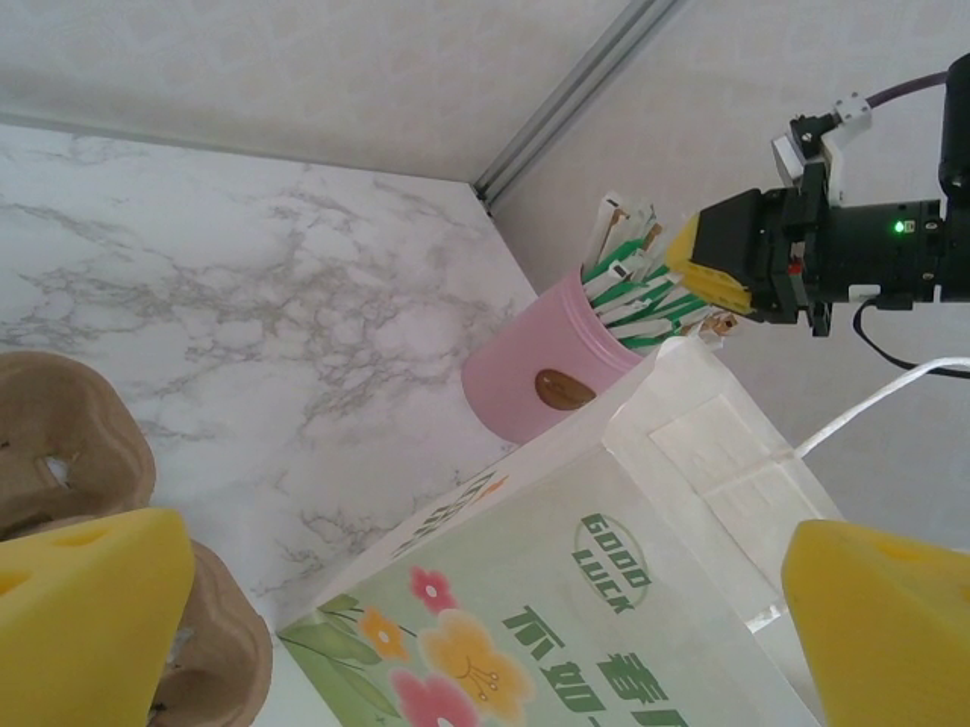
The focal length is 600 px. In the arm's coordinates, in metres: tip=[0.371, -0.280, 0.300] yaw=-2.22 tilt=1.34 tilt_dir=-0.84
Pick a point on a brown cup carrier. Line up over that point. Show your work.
Brown cup carrier: pixel (76, 455)
Where the gripper would land: below the picture
Offset right in the picture ≈ -0.071 m
Offset up in the picture ≈ 0.127 m
Picture right, in the arm's axes = (cos(yaw), sin(yaw)) = (cos(-2.22), sin(-2.22)) = (-0.605, -0.797)
Picture up, in the arm's axes = (-sin(yaw), cos(yaw)) = (0.797, -0.605)
Move = offset right × picture right + offset up × picture up = -0.071 × (-0.605, -0.797) + 0.127 × (0.797, -0.605) = (0.144, -0.020) m
Goal = tip + move = (0.371, -0.280) + (0.144, -0.020) = (0.515, -0.300) m
Distance to move = √(0.144² + (-0.020)²) = 0.145 m
Lined up before the move (within 0.02 m)? 0.145 ≥ 0.02, so no
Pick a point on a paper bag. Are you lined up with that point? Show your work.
Paper bag: pixel (594, 583)
Where the gripper would land: below the picture
Offset right in the picture ≈ 0.089 m
Offset up in the picture ≈ 0.036 m
Picture right, in the arm's axes = (cos(yaw), sin(yaw)) = (cos(-2.22), sin(-2.22)) = (-0.605, -0.797)
Picture up, in the arm's axes = (-sin(yaw), cos(yaw)) = (0.797, -0.605)
Move = offset right × picture right + offset up × picture up = 0.089 × (-0.605, -0.797) + 0.036 × (0.797, -0.605) = (-0.025, -0.093) m
Goal = tip + move = (0.371, -0.280) + (-0.025, -0.093) = (0.346, -0.373) m
Distance to move = √((-0.025)² + (-0.093)²) = 0.096 m
Lined up (within 0.02 m)? 0.096 ≥ 0.02, so no
